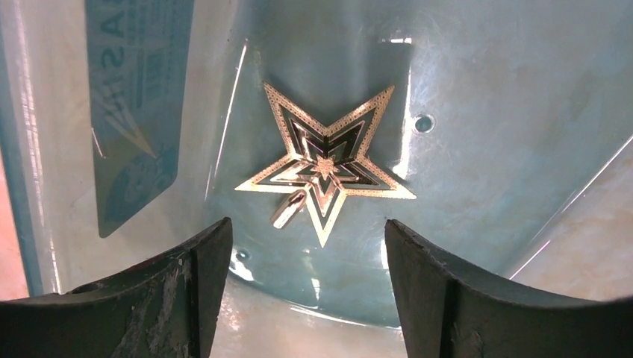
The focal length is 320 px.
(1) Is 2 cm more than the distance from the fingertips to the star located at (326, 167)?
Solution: no
